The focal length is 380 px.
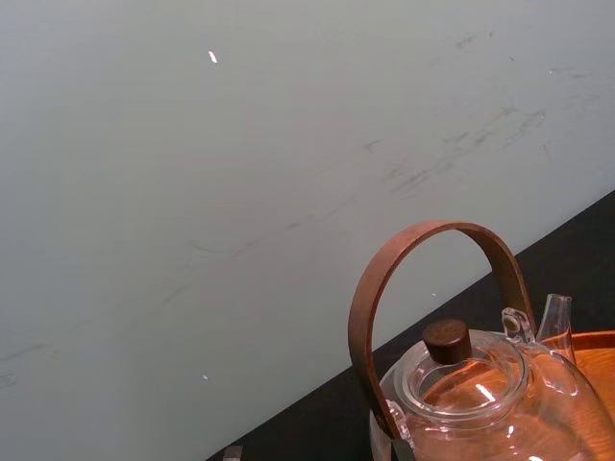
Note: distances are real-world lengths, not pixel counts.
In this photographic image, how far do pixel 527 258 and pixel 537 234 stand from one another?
53 mm

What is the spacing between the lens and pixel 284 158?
404 millimetres

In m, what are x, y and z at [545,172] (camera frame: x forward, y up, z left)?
(0.496, 0.077, -0.308)

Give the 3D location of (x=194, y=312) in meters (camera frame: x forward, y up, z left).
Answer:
(0.411, -0.089, 0.125)

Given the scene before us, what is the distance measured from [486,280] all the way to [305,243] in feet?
0.792

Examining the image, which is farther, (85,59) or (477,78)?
(477,78)

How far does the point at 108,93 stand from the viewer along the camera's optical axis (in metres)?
0.351

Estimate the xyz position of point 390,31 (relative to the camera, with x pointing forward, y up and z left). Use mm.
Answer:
(404, 213, -85)

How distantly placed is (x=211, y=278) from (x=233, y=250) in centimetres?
3.8

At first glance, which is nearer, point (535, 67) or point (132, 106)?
point (132, 106)

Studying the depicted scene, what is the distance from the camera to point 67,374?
15.48 inches

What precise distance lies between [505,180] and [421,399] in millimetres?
367

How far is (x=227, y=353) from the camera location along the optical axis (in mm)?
430

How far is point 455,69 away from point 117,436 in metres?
0.563

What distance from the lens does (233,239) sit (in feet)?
1.330

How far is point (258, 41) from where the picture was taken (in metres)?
0.374

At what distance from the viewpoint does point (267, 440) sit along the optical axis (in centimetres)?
42.5

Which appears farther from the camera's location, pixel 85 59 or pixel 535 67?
pixel 535 67

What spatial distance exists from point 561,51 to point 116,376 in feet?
2.114

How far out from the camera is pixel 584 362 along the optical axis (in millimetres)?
287

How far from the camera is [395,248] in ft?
0.625
